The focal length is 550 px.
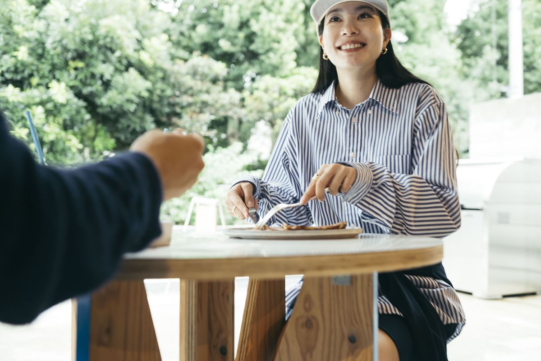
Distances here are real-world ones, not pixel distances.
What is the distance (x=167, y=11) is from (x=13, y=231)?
786 centimetres

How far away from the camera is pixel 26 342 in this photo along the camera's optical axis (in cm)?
304

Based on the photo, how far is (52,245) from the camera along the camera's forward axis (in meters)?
0.39

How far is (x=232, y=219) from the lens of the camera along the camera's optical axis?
823cm

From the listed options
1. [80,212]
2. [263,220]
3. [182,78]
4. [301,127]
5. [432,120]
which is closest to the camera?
[80,212]

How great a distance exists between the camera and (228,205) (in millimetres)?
1333

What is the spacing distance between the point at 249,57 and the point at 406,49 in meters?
2.47

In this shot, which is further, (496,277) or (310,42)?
(310,42)

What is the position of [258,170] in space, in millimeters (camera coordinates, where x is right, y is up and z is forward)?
(-175, 142, 8102)

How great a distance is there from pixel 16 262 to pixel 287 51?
25.9 ft

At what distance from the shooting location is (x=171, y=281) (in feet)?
16.2

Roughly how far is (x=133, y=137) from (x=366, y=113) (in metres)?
6.47

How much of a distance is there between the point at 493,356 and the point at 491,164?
6.68 ft

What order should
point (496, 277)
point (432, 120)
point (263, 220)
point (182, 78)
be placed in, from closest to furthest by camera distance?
1. point (263, 220)
2. point (432, 120)
3. point (496, 277)
4. point (182, 78)

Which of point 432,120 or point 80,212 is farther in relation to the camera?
point 432,120

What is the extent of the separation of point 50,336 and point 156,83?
16.1 feet

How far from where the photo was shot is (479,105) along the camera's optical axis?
5203 mm

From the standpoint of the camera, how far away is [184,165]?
0.56 m

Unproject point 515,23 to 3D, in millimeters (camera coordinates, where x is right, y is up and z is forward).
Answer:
(2840, 1816, 6414)

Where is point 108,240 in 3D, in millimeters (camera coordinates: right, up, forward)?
(-127, -47, 434)

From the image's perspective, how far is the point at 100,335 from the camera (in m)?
0.93

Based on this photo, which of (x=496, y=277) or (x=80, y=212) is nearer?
(x=80, y=212)

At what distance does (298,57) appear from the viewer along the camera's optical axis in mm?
8320
